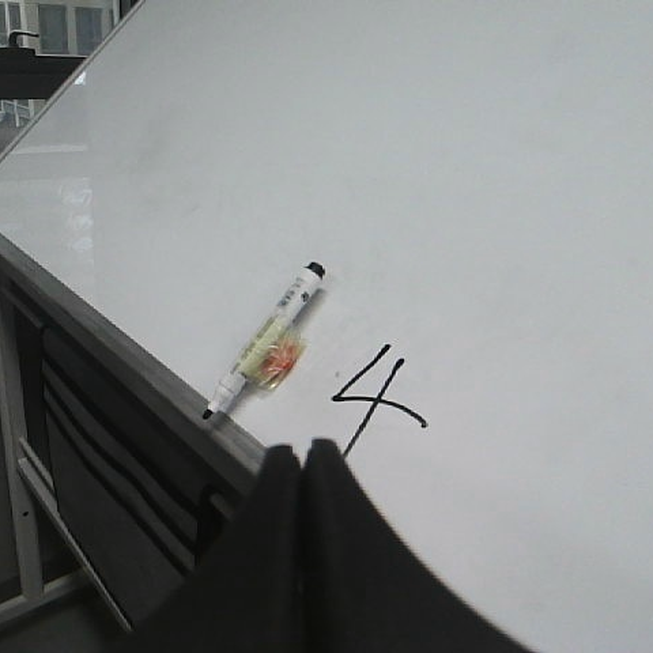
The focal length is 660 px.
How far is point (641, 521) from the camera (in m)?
0.299
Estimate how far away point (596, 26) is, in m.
0.467
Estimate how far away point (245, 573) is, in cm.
7.5
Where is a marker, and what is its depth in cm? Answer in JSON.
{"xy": [308, 282], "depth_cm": 46.0}
